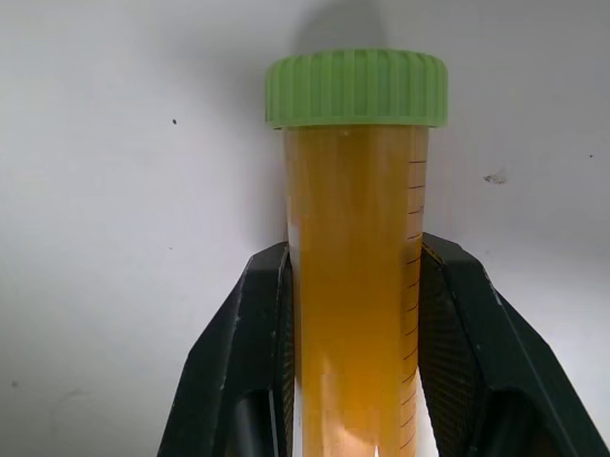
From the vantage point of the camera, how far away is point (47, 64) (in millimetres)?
99

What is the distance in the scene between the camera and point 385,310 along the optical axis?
0.260 feet

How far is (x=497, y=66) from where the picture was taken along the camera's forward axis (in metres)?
0.092

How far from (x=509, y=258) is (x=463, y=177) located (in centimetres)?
2.2

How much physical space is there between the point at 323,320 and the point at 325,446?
2.7 centimetres

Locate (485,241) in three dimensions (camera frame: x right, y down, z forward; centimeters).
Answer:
(4.1, 0.3, 10.0)

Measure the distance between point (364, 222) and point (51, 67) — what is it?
8.0cm

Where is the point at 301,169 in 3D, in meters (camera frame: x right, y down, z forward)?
(-0.001, -0.010, 0.076)

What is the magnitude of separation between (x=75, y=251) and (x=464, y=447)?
94 millimetres

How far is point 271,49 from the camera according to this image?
0.307 feet

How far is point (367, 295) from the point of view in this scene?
0.078m

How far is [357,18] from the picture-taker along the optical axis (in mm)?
91

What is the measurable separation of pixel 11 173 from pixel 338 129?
8.3cm

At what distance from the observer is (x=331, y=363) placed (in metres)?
0.082

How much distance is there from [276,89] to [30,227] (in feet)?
0.244

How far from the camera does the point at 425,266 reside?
0.082 m

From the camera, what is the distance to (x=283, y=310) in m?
0.072

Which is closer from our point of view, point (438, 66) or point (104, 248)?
point (438, 66)

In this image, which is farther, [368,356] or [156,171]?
[156,171]

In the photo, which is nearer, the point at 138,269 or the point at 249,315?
the point at 249,315

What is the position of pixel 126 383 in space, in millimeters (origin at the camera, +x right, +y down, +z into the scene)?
(-46, 40, 114)
